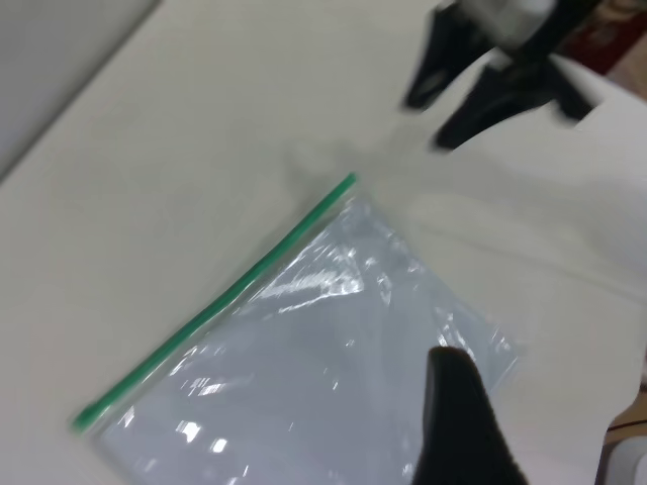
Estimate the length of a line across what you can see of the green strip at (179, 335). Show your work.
Real size ~ 31.8 cm
Edge pixels: (73, 429), (355, 181)
Apparent size = sqrt((355 - 73)**2 + (429 - 181)**2) = 376 px
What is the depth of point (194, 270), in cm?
52.9
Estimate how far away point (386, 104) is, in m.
0.63
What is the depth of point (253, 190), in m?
0.57
